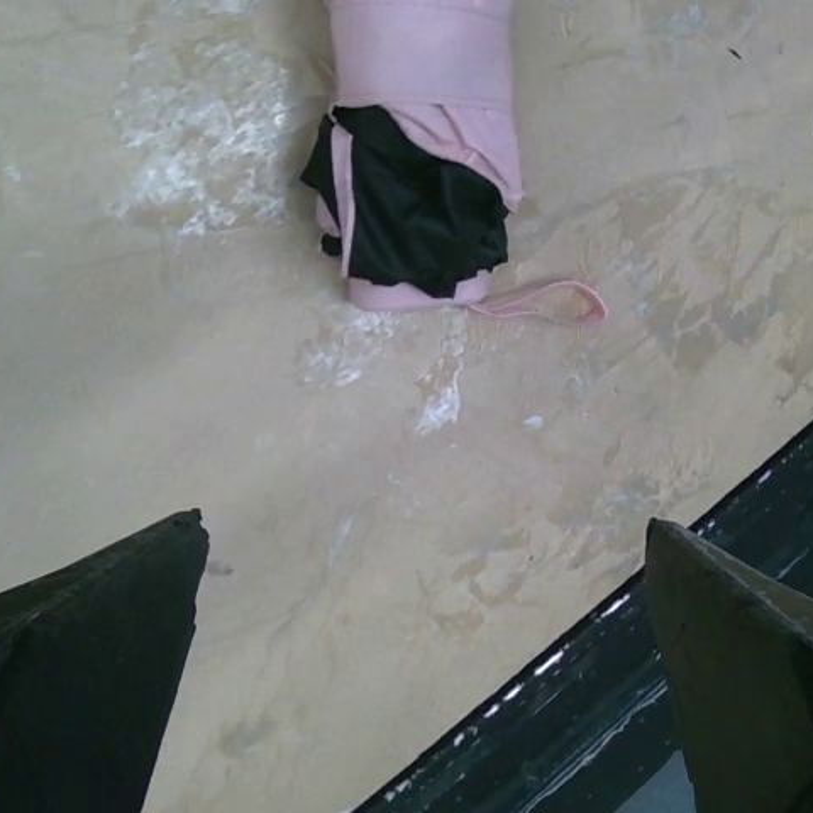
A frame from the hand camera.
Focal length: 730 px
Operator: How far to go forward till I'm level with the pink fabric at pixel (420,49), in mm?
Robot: 152 mm ahead.
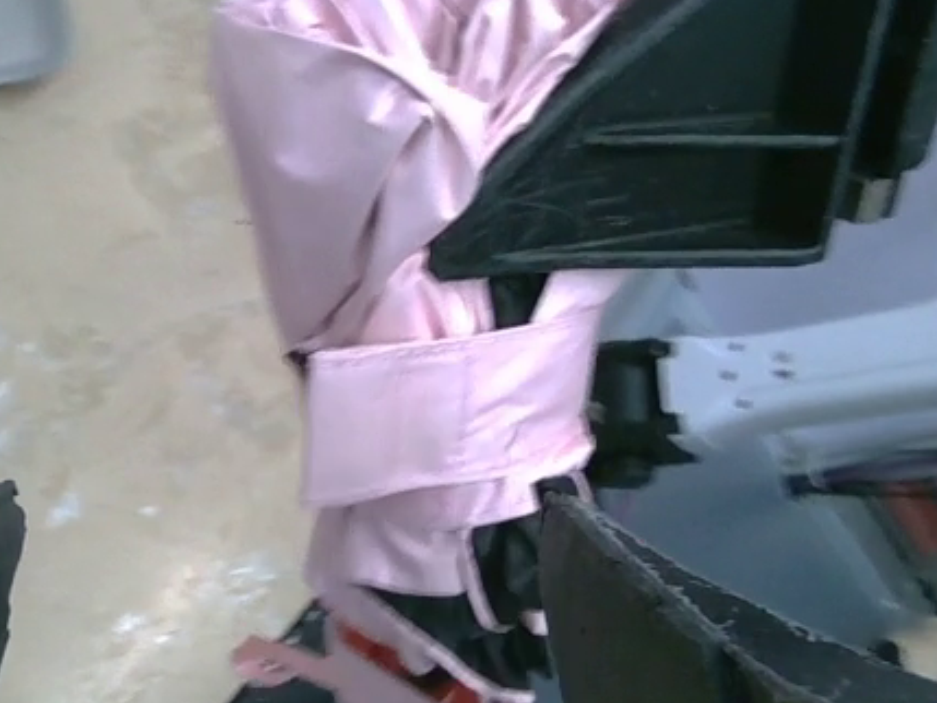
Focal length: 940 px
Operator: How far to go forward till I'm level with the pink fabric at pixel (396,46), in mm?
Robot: 50 mm ahead.
